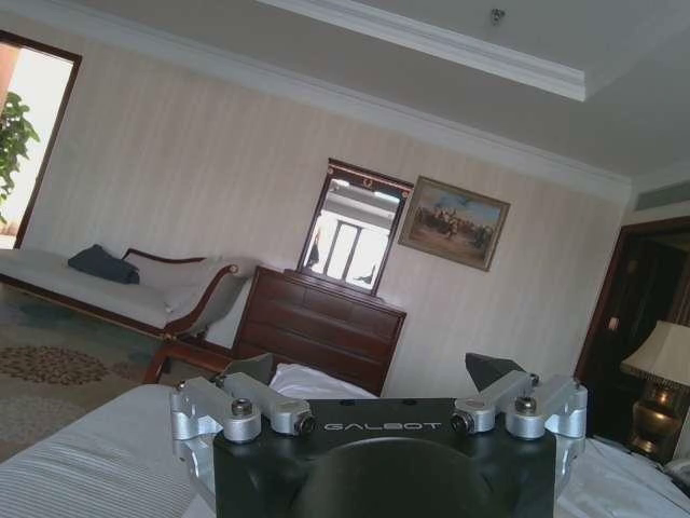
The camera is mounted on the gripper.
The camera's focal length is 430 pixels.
<question>Could you estimate how far the spot at (593, 198) is from the camera (m)? Tell me briefly.</question>
<answer>Depth: 3.45 metres.</answer>
<question>How far off is the spot at (637, 147) from whoever took this picture (m)? Tell me briefly.</question>
<answer>Roughly 2.89 metres.</answer>
<question>Measure the straight-line distance from the spot at (251, 270) to the spot at (599, 396). (Unit: m) Tell me briefly.</question>
<answer>Estimated: 2.76 metres.</answer>
<question>So how far away from us is the spot at (518, 171) in this picture (m)? Answer in a sentence.</question>
<answer>It's roughly 3.46 metres from the lens.</answer>
<question>How far away from the viewer does the spot at (276, 50) sit (m)? Answer in a sentence.</question>
<answer>I'd estimate 3.13 metres.</answer>
<question>Give the depth of the spot at (251, 270) relative to the camera. (Unit: m) Tell me briefly.</question>
<answer>Looks like 3.01 metres.</answer>
<question>how far away is the spot at (435, 165) from the camera in this shot
(Unit: m) Tell me briefly.</question>
<answer>About 3.48 metres.</answer>
